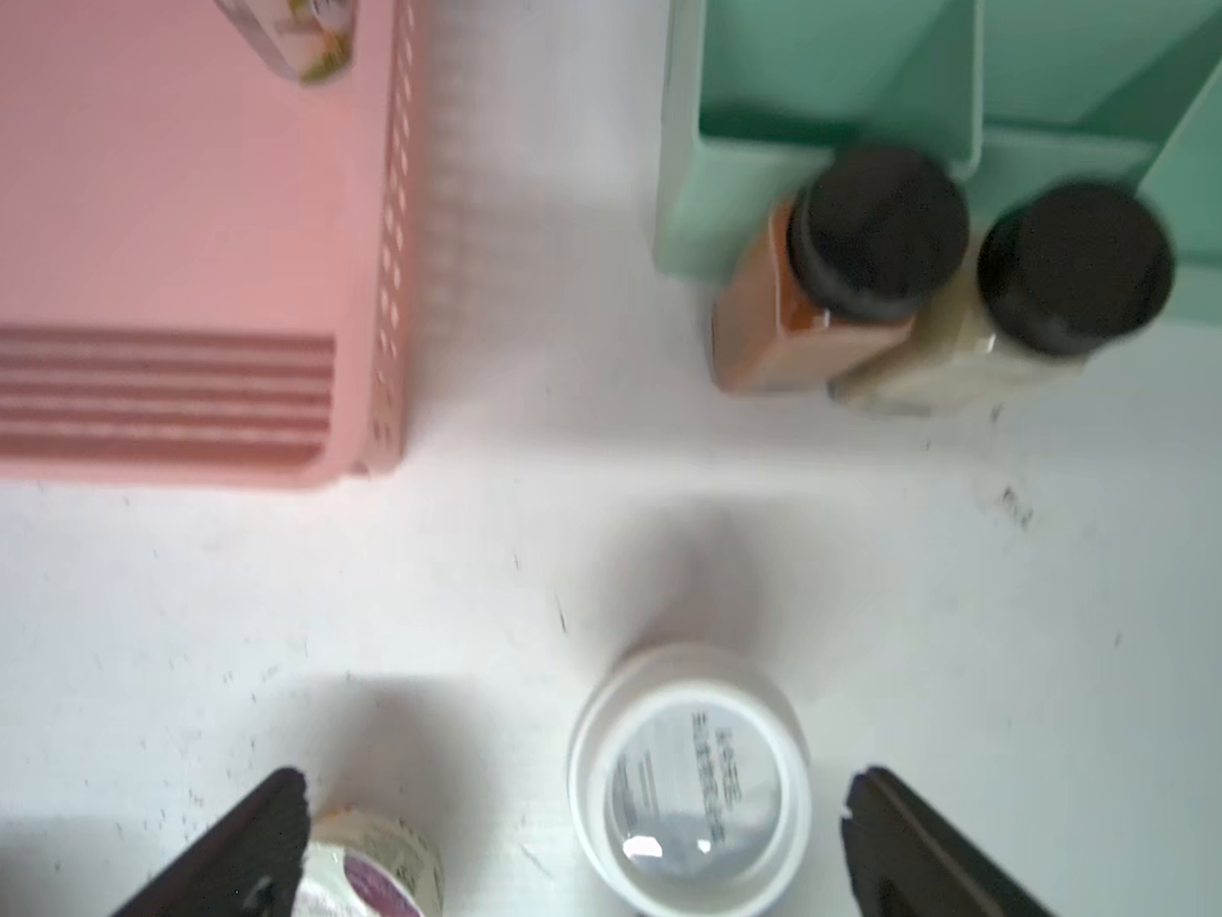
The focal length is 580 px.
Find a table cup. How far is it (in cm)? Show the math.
Position in the image: (693, 788)
Edge pixels: (568, 799), (807, 777)
Apparent span = √((807 - 568)² + (799 - 777)²) = 240 px
Physical span ≈ 6.9 cm
Distance = focal length · physical span / apparent span = 580 · 6.9 / 240 = 16.7 cm
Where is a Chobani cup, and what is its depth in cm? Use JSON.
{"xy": [365, 902], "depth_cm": 18.1}
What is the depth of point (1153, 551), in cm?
25.3
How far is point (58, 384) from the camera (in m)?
0.25
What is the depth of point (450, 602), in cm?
24.4
